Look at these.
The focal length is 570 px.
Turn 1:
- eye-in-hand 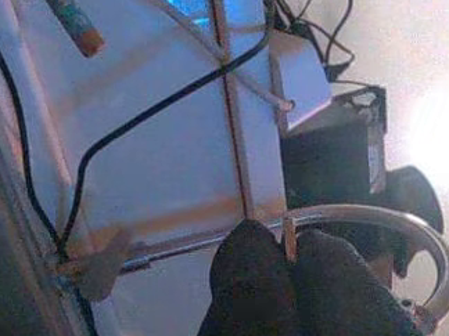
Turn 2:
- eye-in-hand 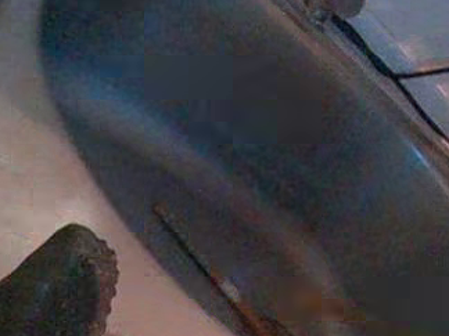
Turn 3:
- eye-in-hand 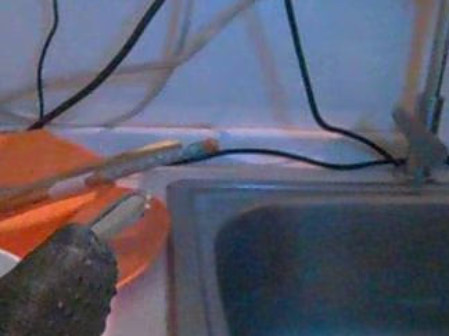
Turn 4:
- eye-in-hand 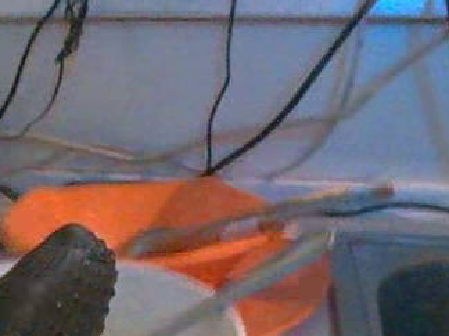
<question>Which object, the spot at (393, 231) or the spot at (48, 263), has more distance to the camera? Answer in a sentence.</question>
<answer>My answer is the spot at (393, 231).</answer>
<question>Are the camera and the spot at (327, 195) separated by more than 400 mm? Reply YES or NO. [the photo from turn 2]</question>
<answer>YES</answer>
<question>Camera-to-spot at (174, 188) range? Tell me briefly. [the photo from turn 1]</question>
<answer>542 mm or so.</answer>
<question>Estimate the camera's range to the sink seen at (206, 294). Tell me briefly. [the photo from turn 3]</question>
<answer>About 352 mm from the camera.</answer>
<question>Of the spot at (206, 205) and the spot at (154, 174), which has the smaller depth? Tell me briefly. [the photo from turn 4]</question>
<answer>The spot at (206, 205).</answer>
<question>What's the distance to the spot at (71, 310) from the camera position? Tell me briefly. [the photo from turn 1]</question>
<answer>Looks like 506 mm.</answer>
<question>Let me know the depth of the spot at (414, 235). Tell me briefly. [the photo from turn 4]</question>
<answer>525 mm, roughly.</answer>
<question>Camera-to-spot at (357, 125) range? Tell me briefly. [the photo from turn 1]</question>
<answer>650 mm or so.</answer>
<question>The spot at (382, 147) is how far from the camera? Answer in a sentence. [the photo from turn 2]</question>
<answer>The depth is 557 mm.</answer>
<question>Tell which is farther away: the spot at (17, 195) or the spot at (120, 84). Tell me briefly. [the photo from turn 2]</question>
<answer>The spot at (120, 84).</answer>
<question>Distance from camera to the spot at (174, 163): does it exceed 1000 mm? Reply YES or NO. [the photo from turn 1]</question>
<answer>NO</answer>
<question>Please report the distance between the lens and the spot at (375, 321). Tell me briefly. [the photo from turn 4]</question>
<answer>Maybe 371 mm.</answer>
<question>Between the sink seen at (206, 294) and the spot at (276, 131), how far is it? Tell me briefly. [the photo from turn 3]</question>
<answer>Around 285 mm.</answer>
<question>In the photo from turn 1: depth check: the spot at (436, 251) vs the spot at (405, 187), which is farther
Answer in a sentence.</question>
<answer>I'd go with the spot at (405, 187).</answer>
